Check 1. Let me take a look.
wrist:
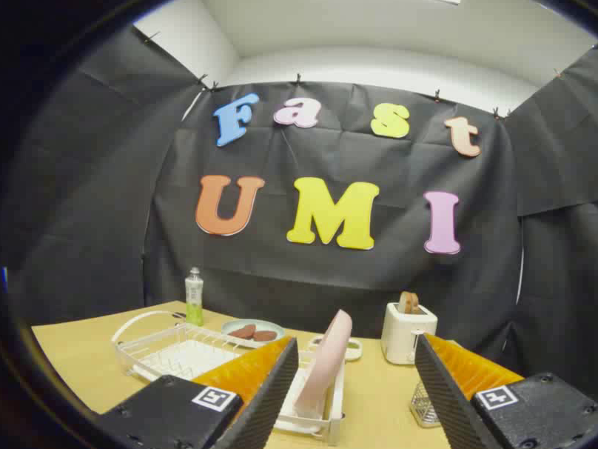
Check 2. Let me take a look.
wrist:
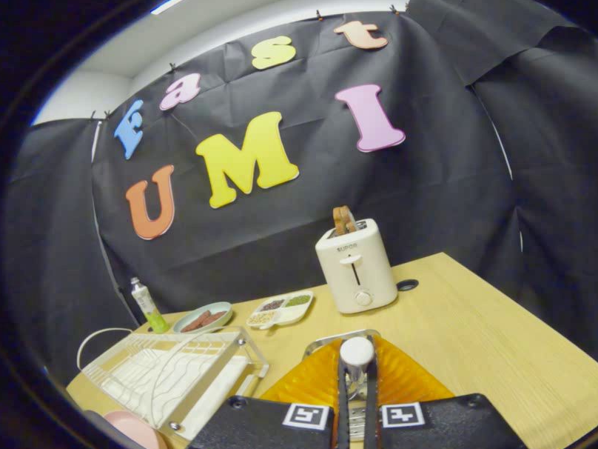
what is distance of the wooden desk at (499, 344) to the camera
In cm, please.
14.7 cm
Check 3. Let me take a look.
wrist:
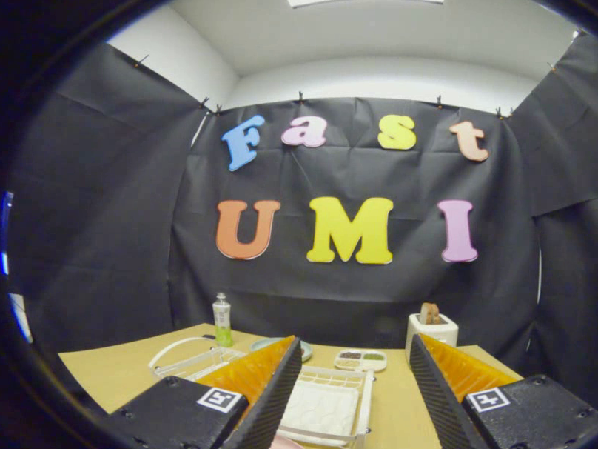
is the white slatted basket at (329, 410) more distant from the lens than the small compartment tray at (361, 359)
No
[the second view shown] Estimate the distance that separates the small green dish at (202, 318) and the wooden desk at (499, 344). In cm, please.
71.2 cm
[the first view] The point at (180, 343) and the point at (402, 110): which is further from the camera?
The point at (402, 110)
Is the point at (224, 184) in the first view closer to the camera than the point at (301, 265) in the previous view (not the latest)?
No
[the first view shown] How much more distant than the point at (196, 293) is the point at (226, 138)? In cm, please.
39.7 cm
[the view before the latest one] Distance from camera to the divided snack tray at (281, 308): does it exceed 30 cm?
Yes
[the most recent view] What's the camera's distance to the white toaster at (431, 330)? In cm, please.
46.7 cm
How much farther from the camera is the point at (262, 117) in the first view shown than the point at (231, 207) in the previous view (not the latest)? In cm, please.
28.3 cm
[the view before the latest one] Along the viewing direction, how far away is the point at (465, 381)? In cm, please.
12.8 cm
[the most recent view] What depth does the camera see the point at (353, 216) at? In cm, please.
96.7 cm
